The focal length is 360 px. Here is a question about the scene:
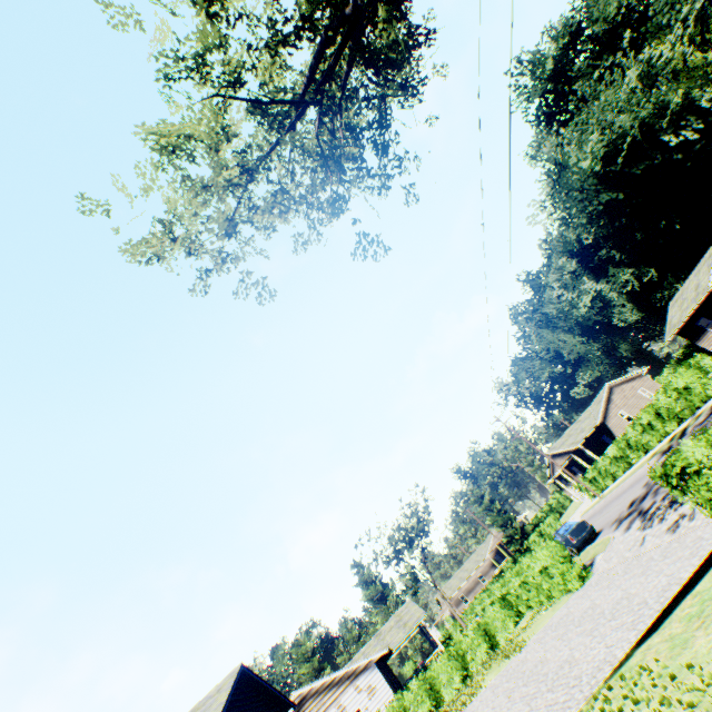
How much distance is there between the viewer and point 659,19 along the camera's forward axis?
39.5 meters

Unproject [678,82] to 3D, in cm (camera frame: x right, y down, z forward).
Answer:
(3223, -2733, 3562)

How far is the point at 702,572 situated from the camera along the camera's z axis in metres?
8.41

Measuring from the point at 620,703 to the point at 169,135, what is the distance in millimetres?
15779

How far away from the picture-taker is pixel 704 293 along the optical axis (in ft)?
106

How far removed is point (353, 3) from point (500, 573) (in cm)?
6885

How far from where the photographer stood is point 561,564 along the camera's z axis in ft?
53.9

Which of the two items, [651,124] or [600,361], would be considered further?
[600,361]

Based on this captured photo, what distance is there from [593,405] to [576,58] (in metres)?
45.0

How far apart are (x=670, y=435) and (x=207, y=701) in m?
32.6

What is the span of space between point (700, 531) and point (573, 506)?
5529cm

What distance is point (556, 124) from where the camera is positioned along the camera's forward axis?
54.8 m

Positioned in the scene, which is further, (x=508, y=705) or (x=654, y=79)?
(x=654, y=79)

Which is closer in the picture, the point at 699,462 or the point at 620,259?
the point at 699,462

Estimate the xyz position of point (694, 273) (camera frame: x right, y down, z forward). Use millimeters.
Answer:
(34851, -8527, 36625)

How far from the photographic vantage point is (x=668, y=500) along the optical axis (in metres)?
14.8

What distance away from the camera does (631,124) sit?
1441 inches

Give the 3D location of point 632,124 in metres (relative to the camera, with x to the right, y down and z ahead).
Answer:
(29.15, -24.45, 37.53)

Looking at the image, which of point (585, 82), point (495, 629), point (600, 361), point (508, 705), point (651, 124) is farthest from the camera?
point (600, 361)

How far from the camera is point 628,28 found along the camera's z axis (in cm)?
4272

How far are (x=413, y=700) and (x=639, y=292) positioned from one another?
54.0 metres

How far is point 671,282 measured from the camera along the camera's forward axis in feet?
153

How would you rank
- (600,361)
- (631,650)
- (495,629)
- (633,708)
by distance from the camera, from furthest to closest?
(600,361) → (495,629) → (631,650) → (633,708)
